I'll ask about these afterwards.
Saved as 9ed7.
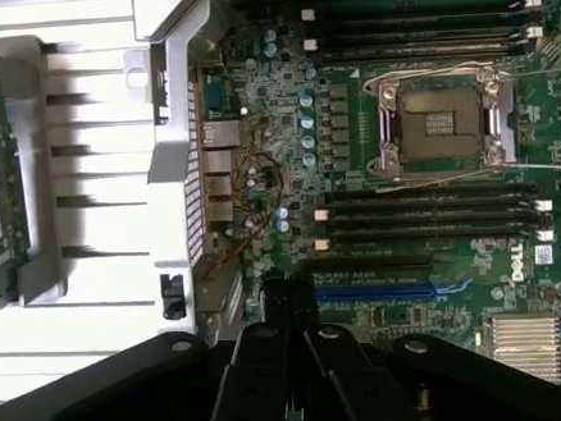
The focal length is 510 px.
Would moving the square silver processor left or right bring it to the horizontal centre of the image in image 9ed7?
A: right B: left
B
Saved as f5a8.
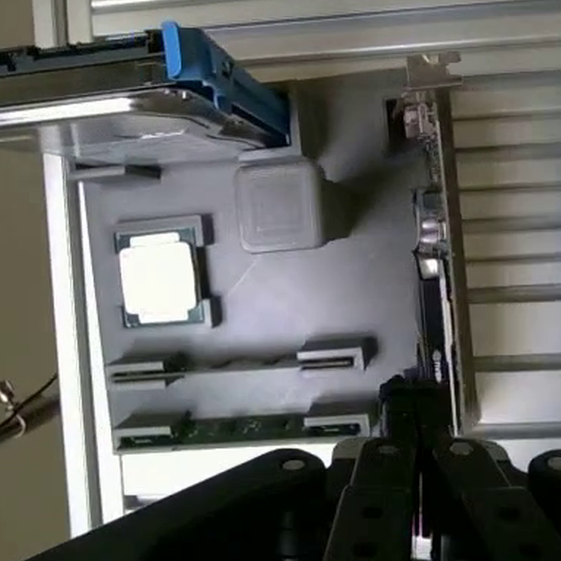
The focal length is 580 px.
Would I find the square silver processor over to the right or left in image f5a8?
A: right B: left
B
